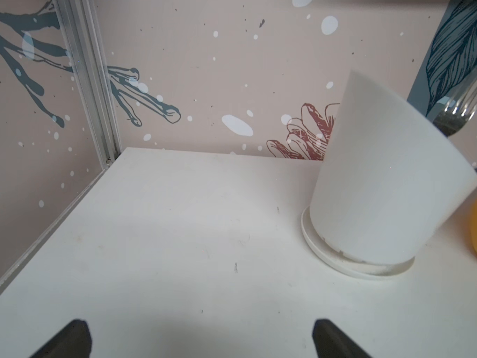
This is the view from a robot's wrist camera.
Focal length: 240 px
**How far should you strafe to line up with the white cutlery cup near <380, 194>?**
14.5 centimeters to the right, approximately.

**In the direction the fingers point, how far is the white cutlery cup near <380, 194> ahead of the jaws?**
Looks like 11.0 centimeters.

